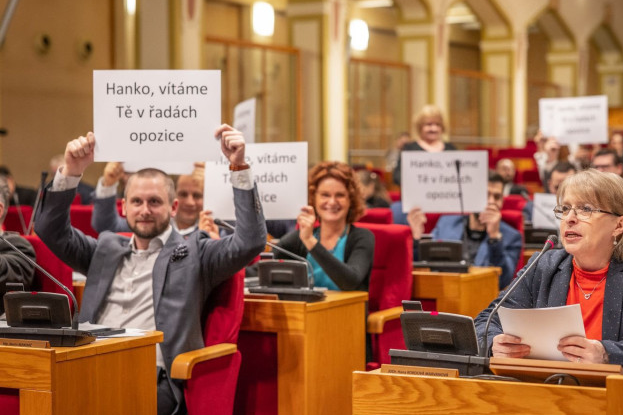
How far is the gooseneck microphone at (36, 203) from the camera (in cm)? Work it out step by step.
Edge pixels: (45, 171), (28, 234)
Actual size parallel to the image plane ~ 28.4 cm
Size in pixels = sqrt((45 - 28)**2 + (234 - 171)**2) = 65 px
Focal length ~ 1040 px
Depth = focal length * actual size / size in pixels = 1040 * 28.4 / 65 = 454.4 cm
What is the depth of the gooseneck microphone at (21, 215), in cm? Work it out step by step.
Edge pixels: (12, 193), (26, 234)
Actual size parallel to the image plane ~ 27.8 cm
Size in pixels = sqrt((26 - 12)**2 + (234 - 193)**2) = 43 px
Depth = focal length * actual size / size in pixels = 1040 * 27.8 / 43 = 672.4 cm
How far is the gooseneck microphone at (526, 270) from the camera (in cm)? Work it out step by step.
Edge pixels: (552, 234), (480, 355)
Actual size parallel to the image plane ~ 38.0 cm
Size in pixels = sqrt((552 - 480)**2 + (355 - 234)**2) = 141 px
Depth = focal length * actual size / size in pixels = 1040 * 38.0 / 141 = 280.3 cm
